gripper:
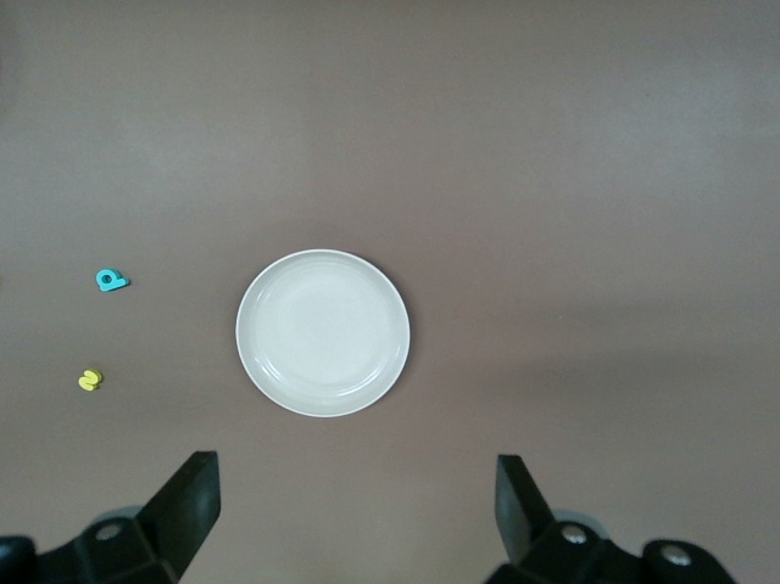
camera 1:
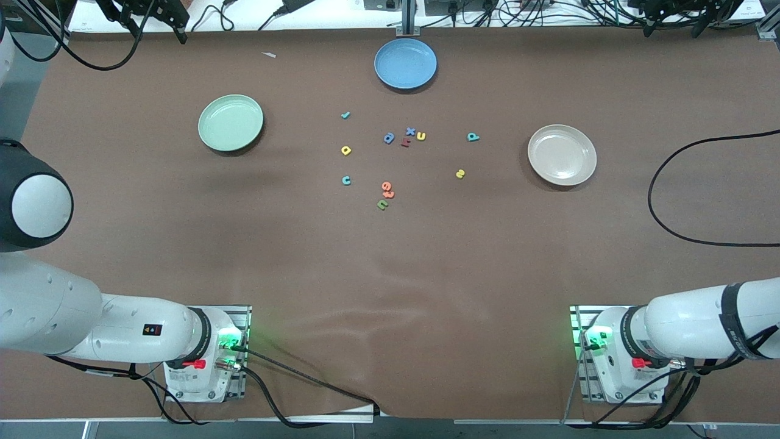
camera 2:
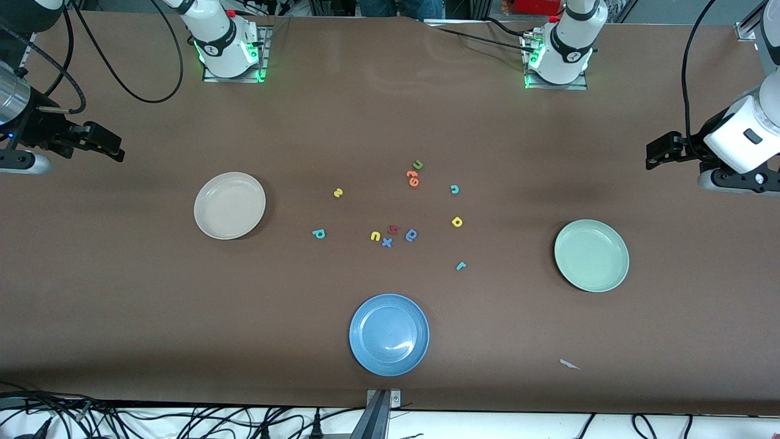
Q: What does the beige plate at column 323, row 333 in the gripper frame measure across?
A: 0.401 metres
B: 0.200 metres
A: B
